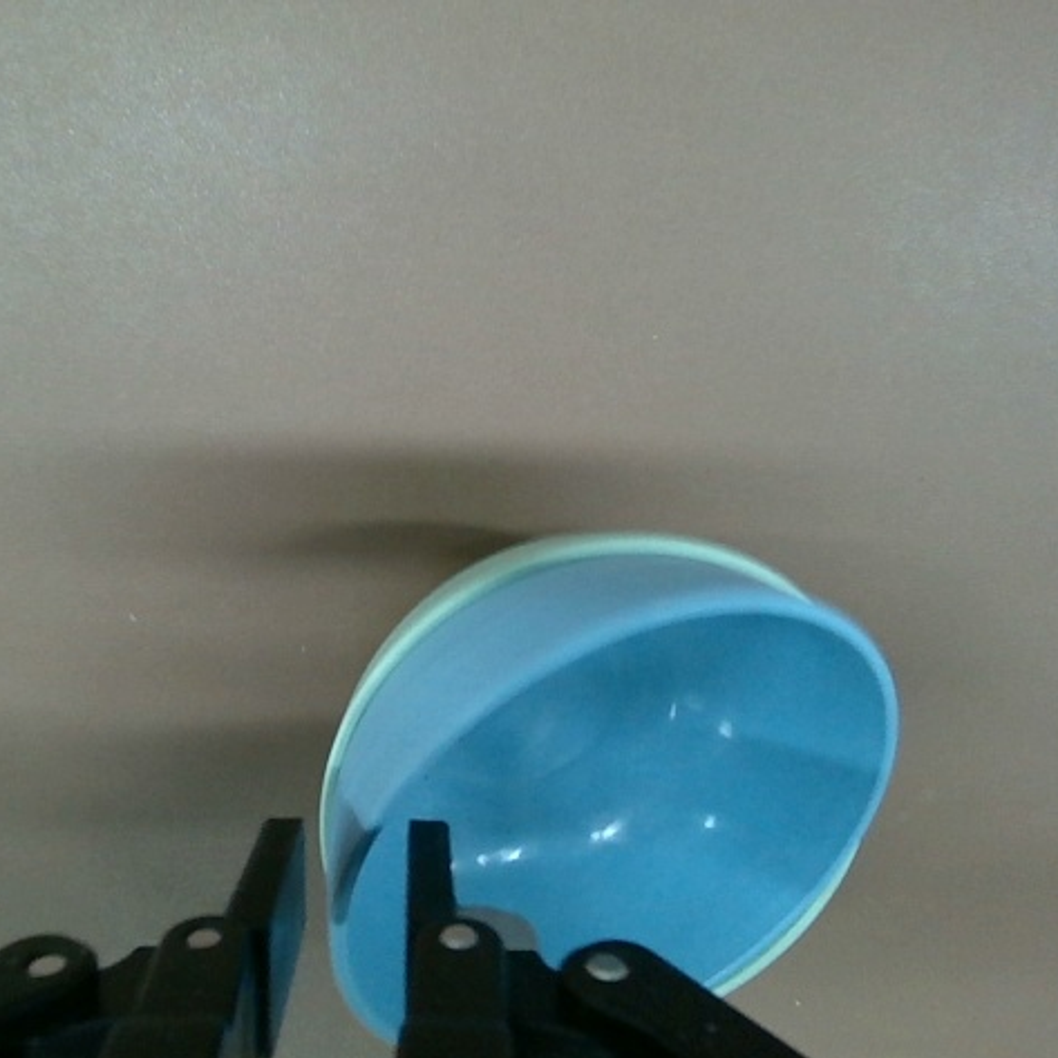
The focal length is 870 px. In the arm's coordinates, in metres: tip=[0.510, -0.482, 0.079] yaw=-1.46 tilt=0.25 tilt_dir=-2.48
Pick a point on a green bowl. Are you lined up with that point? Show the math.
Green bowl: at (423, 629)
Going straight down, the gripper lands at: (355, 874)
Offset right in the picture: about 0.019 m
Offset up in the picture: about 0.033 m
Picture right, in the arm's axes = (cos(yaw), sin(yaw)) = (cos(-1.46), sin(-1.46)) = (0.111, -0.994)
Picture up, in the arm's axes = (-sin(yaw), cos(yaw)) = (0.994, 0.111)
Move = offset right * picture right + offset up * picture up = 0.019 * (0.111, -0.994) + 0.033 * (0.994, 0.111) = (0.035, -0.015) m
Goal = tip + move = (0.510, -0.482) + (0.035, -0.015) = (0.545, -0.497) m
Distance to move = sqrt(0.035^2 + (-0.015)^2) = 0.038 m
Lined up (within 0.02 m)? 0.038 >= 0.02, so no
